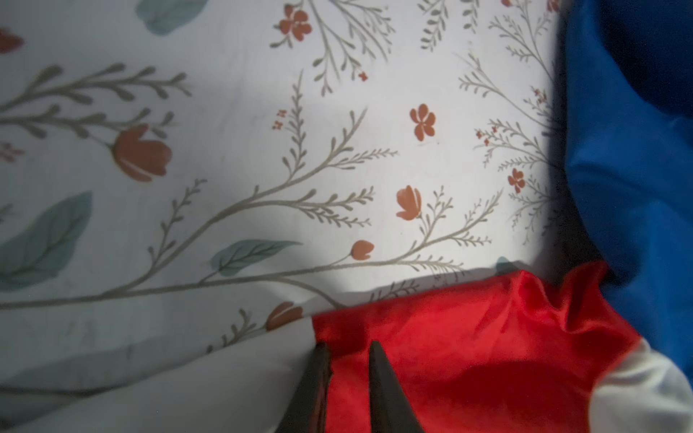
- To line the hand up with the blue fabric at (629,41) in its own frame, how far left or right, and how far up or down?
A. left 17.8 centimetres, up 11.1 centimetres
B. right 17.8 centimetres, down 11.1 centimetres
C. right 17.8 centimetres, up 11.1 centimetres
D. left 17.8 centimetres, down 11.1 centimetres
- C. right 17.8 centimetres, up 11.1 centimetres
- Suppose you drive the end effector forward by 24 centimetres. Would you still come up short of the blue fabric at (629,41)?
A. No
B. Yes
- A. No
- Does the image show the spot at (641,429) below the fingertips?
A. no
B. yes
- B. yes
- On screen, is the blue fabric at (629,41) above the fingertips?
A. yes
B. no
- A. yes
